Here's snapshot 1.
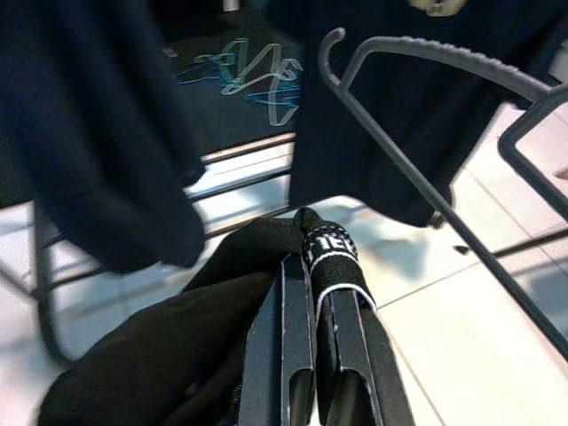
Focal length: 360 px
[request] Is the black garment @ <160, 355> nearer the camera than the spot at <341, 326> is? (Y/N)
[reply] N
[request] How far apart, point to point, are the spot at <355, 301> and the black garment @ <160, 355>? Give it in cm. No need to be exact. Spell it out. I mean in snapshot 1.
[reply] Seven centimetres
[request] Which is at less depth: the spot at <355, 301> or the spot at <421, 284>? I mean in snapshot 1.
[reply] The spot at <355, 301>
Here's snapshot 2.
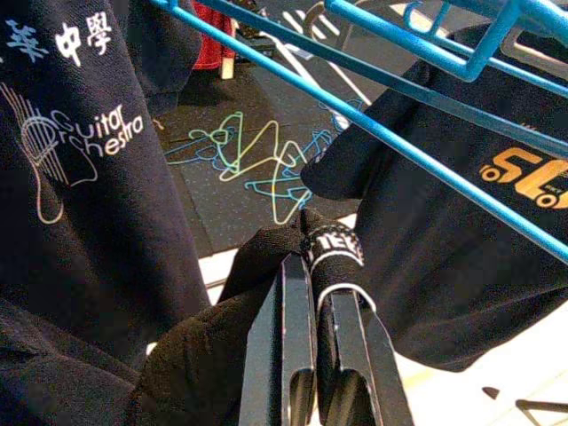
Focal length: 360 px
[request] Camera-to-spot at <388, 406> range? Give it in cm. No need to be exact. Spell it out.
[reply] Six centimetres
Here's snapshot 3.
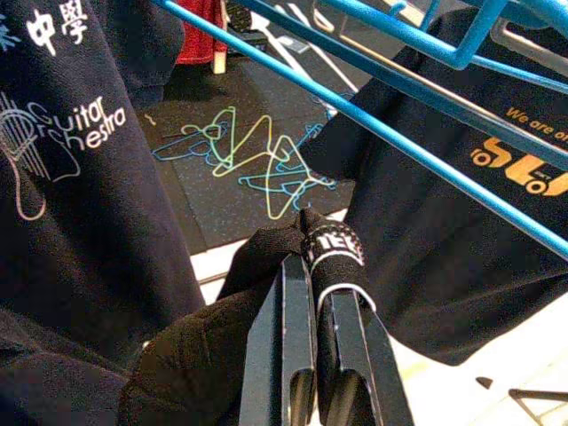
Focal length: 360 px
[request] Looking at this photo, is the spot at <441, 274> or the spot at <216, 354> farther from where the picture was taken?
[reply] The spot at <441, 274>
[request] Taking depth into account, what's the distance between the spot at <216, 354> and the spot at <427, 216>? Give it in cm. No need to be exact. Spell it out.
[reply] Forty-six centimetres
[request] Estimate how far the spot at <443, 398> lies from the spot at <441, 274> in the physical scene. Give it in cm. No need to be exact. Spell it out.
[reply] Fifty-three centimetres
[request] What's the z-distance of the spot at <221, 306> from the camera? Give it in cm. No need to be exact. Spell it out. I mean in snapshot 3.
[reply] Eleven centimetres
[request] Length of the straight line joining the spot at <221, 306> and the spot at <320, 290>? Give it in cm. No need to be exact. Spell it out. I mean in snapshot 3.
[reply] Four centimetres
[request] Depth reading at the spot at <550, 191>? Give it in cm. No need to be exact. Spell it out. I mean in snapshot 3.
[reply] Forty-three centimetres
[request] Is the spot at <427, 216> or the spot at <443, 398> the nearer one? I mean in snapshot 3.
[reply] The spot at <427, 216>
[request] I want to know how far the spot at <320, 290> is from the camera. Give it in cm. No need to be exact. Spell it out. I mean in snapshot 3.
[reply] Eight centimetres
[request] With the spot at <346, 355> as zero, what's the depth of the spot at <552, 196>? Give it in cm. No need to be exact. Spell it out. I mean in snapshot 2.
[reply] Thirty-five centimetres
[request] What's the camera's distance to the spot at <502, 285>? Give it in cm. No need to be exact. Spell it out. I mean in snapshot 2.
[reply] Fifty-one centimetres
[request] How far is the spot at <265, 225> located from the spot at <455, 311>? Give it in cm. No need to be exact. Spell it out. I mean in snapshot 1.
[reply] Ninety-six centimetres
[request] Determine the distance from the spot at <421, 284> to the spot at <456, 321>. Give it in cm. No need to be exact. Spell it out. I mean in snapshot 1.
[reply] Twelve centimetres
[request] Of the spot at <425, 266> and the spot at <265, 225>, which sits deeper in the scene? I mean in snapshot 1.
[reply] The spot at <425, 266>
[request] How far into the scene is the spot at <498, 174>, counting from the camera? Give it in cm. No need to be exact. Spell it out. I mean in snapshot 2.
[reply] Forty-four centimetres
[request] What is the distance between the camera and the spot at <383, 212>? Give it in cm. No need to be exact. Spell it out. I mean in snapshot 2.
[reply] Fifty-two centimetres
